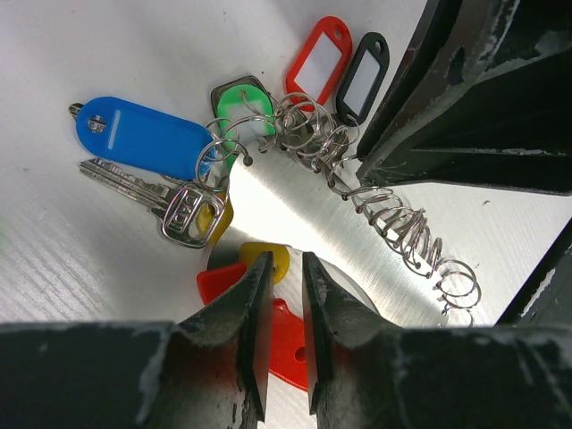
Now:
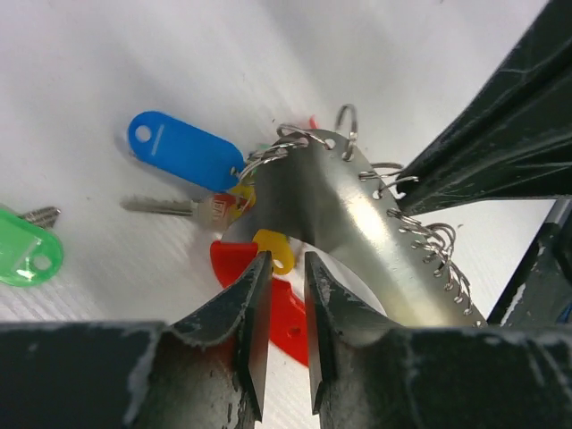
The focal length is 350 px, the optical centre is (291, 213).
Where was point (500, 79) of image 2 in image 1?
moved
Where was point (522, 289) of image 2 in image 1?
[551, 274]
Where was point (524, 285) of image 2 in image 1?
[554, 270]
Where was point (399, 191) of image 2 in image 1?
moved
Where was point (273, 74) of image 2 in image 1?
[265, 19]
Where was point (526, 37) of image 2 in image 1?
moved
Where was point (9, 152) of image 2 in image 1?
out of view
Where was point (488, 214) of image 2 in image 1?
hidden
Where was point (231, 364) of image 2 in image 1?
on the gripper
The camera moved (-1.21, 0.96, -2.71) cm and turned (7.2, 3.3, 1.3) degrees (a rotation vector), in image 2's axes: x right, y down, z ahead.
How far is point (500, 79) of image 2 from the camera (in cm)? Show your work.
In image 1: it moved, so can't triangulate
Estimated depth ≈ 9.4 cm
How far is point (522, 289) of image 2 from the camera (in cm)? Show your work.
In image 1: (551, 274)
Lens distortion: small
Corrected for the turn = (551, 274) rotated by (-7.2, -3.3, -1.3) degrees = (530, 311)
Parallax in y = 311 - 289 = 22 px
Pixels from centre = 311 - 213 = 98 px
Depth = (focal length · move down - pixels from centre · move ahead) / parallax = (350 · 0.96 - 98 · (-2.71)) / 22 = (336 - (-265.58)) / 22 = 601.58 / 22 = 27.3 cm
